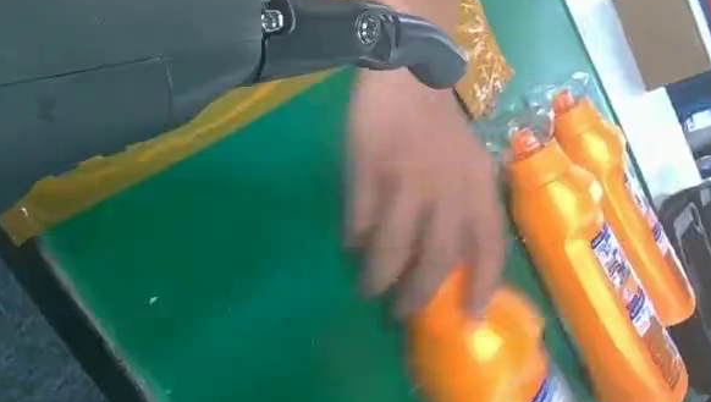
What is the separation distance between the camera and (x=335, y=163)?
311 mm

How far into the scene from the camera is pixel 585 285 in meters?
0.433

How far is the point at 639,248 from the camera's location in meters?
0.527

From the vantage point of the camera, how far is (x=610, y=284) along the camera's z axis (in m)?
0.435

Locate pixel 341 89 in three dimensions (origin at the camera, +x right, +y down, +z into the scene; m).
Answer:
(-0.009, -0.070, 0.333)

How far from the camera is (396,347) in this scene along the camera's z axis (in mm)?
313

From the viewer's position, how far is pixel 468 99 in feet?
1.460

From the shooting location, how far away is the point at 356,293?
298 mm

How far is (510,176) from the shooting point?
443 millimetres

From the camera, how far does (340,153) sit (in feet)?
1.040
